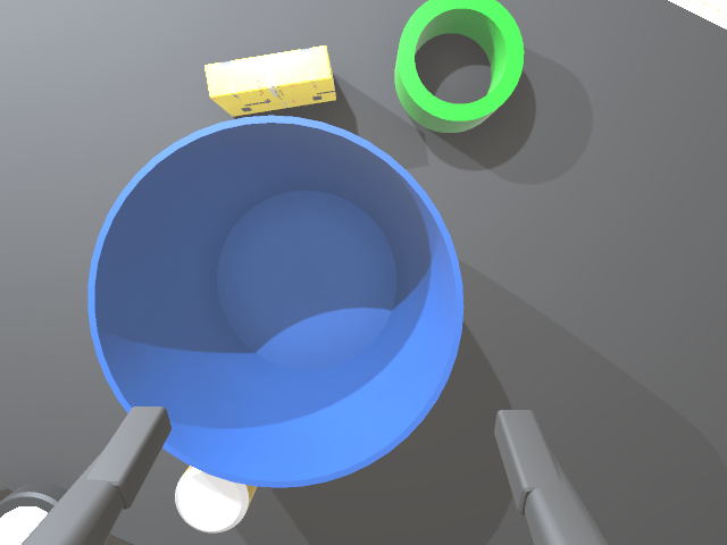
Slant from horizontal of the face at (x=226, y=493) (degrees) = 0
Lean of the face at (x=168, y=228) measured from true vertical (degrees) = 10
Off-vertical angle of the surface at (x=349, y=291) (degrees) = 90
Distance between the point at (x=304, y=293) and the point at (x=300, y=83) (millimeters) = 186
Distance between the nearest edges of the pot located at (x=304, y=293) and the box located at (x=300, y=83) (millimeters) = 54
